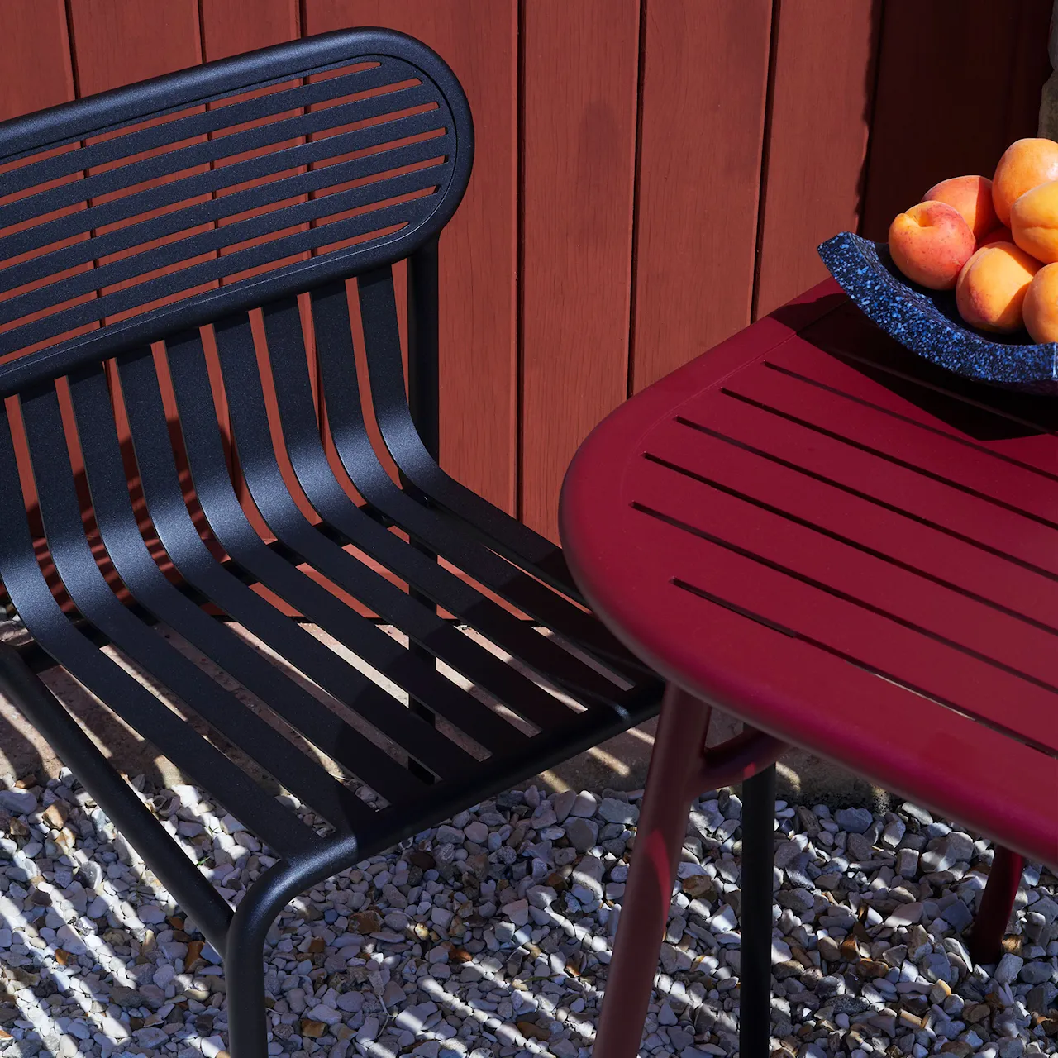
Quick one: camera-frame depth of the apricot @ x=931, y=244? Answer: Estimated at 1396mm.
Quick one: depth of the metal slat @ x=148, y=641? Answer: Estimated at 1565mm.
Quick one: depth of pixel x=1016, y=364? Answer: Estimated at 1331mm.
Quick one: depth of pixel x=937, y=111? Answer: Estimated at 2000mm.
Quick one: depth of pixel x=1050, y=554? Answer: Estimated at 1266mm.
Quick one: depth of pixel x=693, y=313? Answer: Estimated at 2139mm.
